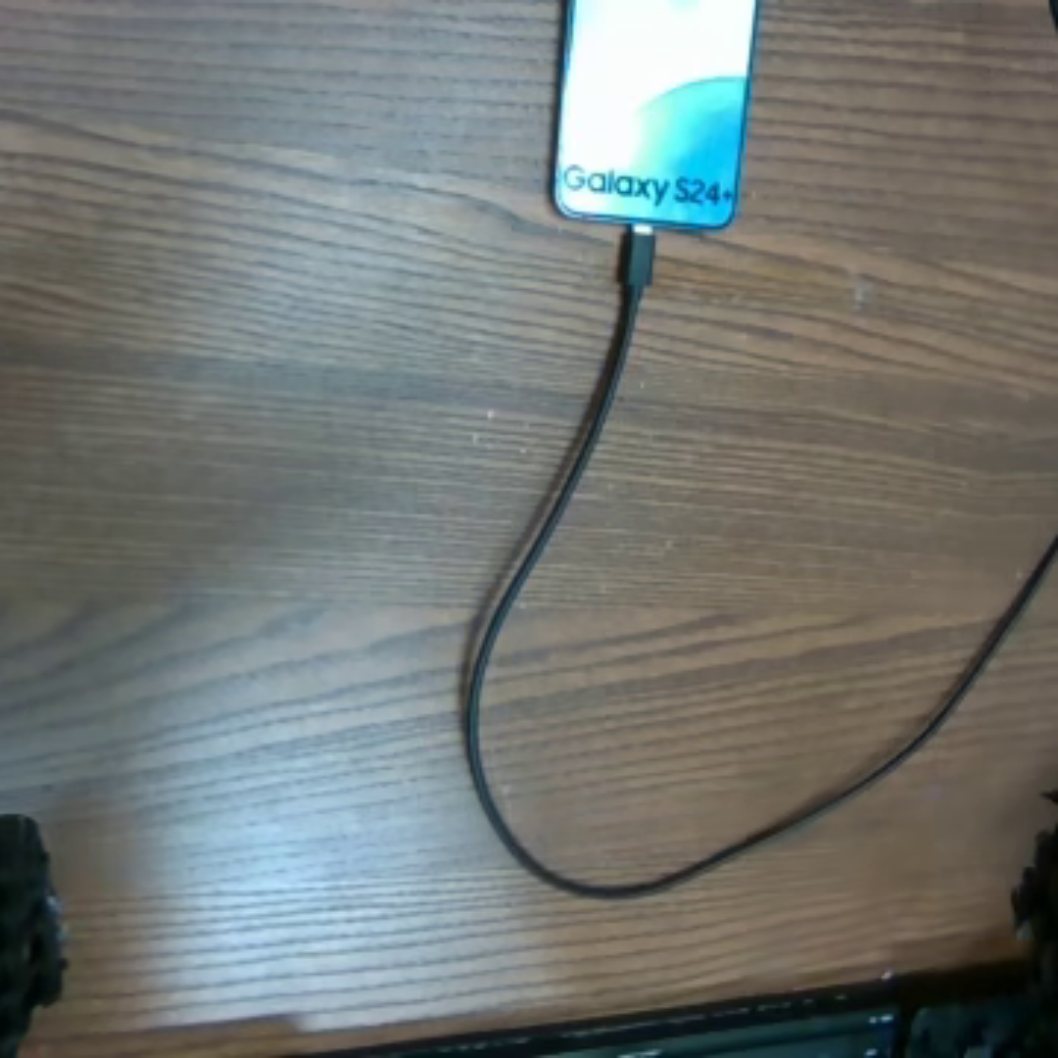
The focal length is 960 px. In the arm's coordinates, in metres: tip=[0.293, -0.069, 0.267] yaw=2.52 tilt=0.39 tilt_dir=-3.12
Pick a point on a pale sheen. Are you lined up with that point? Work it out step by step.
Pale sheen: pixel (248, 853)
Going straight down, the gripper lands at: (275, 458)
Gap right in the picture ~ -0.017 m
Gap up in the picture ~ -0.162 m
Picture right, in the arm's axes = (cos(yaw), sin(yaw)) = (cos(2.52), sin(2.52)) = (-0.813, 0.582)
Picture up, in the arm's axes = (-sin(yaw), cos(yaw)) = (-0.582, -0.813)
Move = gap right * picture right + gap up * picture up = -0.017 * (-0.813, 0.582) + (-0.162) * (-0.582, -0.813) = (0.108, 0.122) m
New position = tip + move = (0.293, -0.069) + (0.108, 0.122) = (0.401, 0.053) m
Distance to move = sqrt(0.108**2 + 0.122**2) = 0.163 m
Lined up (within 0.02 m)? 0.163 >= 0.02, so no
